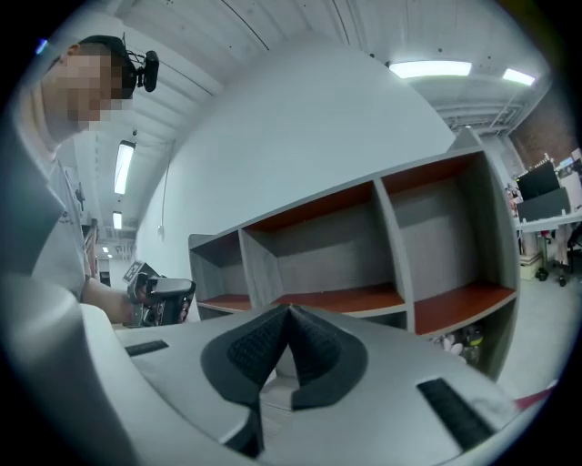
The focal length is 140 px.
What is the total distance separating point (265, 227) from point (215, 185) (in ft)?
1.616

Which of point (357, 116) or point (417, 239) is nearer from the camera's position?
point (417, 239)

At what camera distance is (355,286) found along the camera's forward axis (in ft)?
1.070

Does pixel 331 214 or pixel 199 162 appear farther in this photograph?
pixel 199 162

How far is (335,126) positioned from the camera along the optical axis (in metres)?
0.384

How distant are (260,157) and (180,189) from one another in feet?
2.753

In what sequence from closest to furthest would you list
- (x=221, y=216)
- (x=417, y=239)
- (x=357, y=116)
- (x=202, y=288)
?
(x=417, y=239)
(x=357, y=116)
(x=202, y=288)
(x=221, y=216)

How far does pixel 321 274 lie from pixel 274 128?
23.21 inches

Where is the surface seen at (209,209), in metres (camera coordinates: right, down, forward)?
(-0.436, -0.115, 0.657)

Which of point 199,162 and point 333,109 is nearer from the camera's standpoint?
point 333,109

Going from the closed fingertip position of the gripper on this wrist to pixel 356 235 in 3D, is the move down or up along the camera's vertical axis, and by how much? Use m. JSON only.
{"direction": "up", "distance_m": 0.044}

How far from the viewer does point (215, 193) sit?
642 millimetres

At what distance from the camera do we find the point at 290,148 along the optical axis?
1.498ft

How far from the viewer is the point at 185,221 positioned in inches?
30.80

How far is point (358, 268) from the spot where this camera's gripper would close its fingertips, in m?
0.286

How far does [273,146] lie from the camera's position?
0.494 metres

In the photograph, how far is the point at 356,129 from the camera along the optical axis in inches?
13.90

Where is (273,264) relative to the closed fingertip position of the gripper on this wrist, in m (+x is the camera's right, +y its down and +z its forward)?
(-0.050, 0.046, 0.298)

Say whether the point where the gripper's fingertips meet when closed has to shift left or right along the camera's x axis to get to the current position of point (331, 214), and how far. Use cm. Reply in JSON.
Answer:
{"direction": "right", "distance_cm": 11.5}

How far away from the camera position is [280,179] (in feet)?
1.532

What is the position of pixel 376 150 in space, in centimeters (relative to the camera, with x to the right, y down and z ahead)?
(24.4, -23.4, 32.6)

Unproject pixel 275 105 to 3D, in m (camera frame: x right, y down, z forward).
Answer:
(-0.081, -0.595, 0.509)

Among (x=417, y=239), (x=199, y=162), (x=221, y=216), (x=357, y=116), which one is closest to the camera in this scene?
(x=417, y=239)

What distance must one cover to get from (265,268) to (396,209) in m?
0.372

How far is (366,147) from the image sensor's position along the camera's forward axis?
341 mm

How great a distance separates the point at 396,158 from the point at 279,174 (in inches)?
14.79

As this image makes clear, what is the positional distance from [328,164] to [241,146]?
0.456 meters
